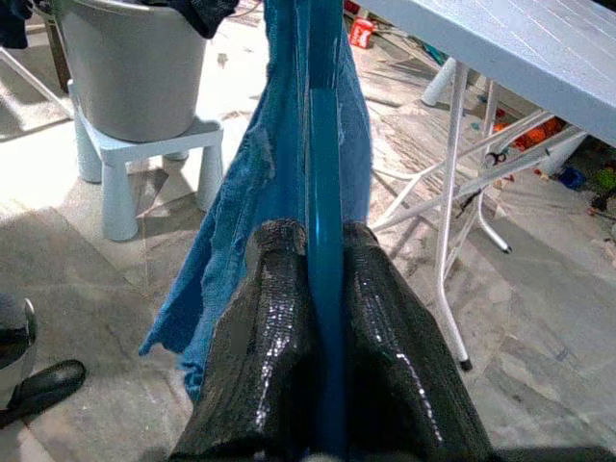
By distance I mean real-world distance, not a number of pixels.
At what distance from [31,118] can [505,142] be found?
140.4 cm

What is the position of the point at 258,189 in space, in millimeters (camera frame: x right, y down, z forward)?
(-19, -15, 154)

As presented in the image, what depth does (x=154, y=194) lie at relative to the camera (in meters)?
1.145

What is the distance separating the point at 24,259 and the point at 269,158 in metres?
1.020

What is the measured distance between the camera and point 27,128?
1190mm

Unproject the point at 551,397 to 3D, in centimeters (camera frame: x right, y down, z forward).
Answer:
(65.2, 45.2, 103.6)

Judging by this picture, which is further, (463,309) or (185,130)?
(463,309)

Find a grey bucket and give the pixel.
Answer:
(136, 67)

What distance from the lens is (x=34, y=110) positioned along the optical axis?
49.12 inches

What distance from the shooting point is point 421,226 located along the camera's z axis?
134.9cm

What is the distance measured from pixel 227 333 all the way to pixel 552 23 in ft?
2.977

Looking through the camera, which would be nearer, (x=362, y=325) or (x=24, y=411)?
(x=362, y=325)

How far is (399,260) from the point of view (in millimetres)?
1221

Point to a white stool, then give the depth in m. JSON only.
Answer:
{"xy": [145, 155], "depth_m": 0.906}

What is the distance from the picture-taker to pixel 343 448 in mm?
62

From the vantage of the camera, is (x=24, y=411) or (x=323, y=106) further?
(x=24, y=411)

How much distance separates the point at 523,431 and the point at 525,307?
1.317ft

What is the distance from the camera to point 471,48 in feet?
1.848

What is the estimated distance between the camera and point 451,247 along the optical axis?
129.0 cm
